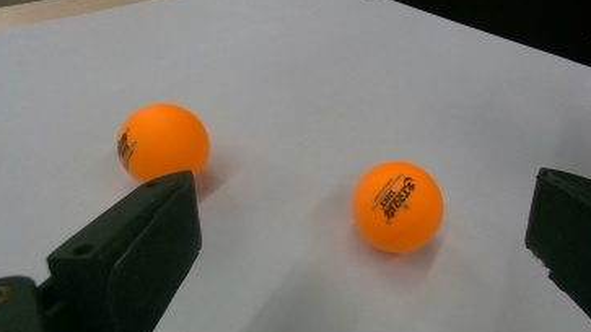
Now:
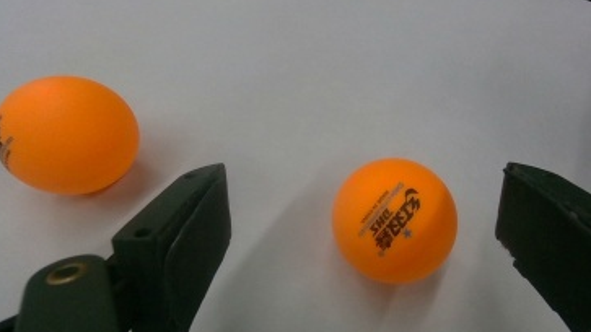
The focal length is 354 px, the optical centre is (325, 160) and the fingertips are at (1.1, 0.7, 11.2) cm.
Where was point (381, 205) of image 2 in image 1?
[388, 188]
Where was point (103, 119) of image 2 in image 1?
[188, 135]
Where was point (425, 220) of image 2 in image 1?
[419, 198]
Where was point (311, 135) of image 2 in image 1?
[335, 154]
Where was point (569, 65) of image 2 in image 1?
[543, 107]
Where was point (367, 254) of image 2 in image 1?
[378, 223]
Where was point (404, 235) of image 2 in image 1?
[404, 207]
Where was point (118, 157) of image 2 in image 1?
[195, 162]
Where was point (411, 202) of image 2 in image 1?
[408, 185]
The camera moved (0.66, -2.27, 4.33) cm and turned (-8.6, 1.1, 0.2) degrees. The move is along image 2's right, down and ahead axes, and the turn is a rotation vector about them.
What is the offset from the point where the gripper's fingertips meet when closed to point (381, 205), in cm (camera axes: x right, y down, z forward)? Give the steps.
Match in image 1: (388, 188)
Lens distortion: small
Corrected for the turn = (388, 188) rotated by (8.6, -1.1, -0.2) degrees = (381, 135)
Disparity in y = 135 - 205 = -70 px
Pixels from centre = 135 - 160 = -25 px
Depth = (focal length · move down - pixels from centre · move ahead) / disparity = (354 · (-2.27) - (-25) · 4.33) / (-70) = (-803.58 - (-108.25)) / (-70) = -695.33 / (-70) = 9.9 cm
Right of the camera = (x - centre x) · depth / focal length = (381 - 325) · 9.9 / 354 = 1.6 cm
Down from the camera = (y - centre y) · depth / focal length = (205 - 160) · 9.9 / 354 = 1.3 cm
Offset = (right, down, depth) - fingertips = (1.6, 1.3, 9.9) - (1.1, 0.7, 11.2) = (0.5, 0.6, -1.3) cm
If I closed now, would that point be between the fingertips? yes
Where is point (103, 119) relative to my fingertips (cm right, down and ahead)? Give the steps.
Match in image 1: (188, 135)
Lens distortion: small
Corrected for the turn = (188, 135) rotated by (8.6, -1.1, -0.2) degrees = (177, 81)
Disparity in x = 177 - 103 = 74 px
Pixels from centre = 177 - 325 = -148 px
Depth = (focal length · move right - pixels from centre · move ahead) / disparity = (354 · 0.66 - (-148) · 4.33) / 74 = (233.64 - (-640.84)) / 74 = 874.48 / 74 = 11.8 cm
Right of the camera = (x - centre x) · depth / focal length = (103 - 325) · 11.8 / 354 = -7.4 cm
Down from the camera = (y - centre y) · depth / focal length = (119 - 160) · 11.8 / 354 = -1.4 cm
Offset = (right, down, depth) - fingertips = (-7.4, -1.4, 11.8) - (1.1, 0.7, 11.2) = (-8.5, -2.1, 0.6) cm
If I closed now, would that point be between the fingertips? no
